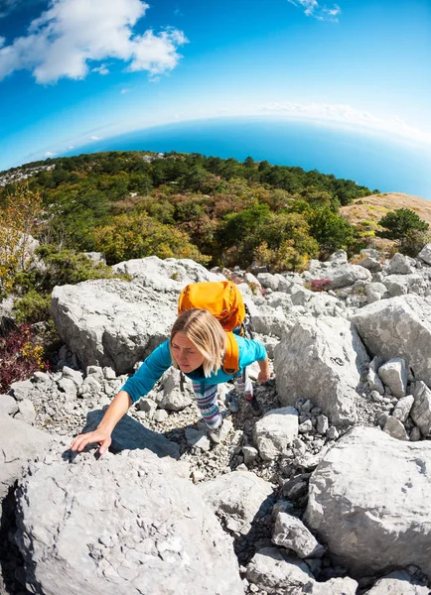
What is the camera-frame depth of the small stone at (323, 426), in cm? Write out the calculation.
Opposite edges: (322, 414), (322, 435)
Real span across the view ≈ 23.7 cm
Apparent span = 435 − 414 = 21 px
Focal length ≈ 320 px
Depth = focal length × real span / apparent span = 320 × 23.7 / 21 = 361.1 cm
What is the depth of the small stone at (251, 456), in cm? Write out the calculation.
Opposite edges: (248, 444), (248, 465)
Real span across the view ≈ 22.3 cm
Apparent span = 465 − 444 = 21 px
Depth = focal length × real span / apparent span = 320 × 22.3 / 21 = 339.8 cm
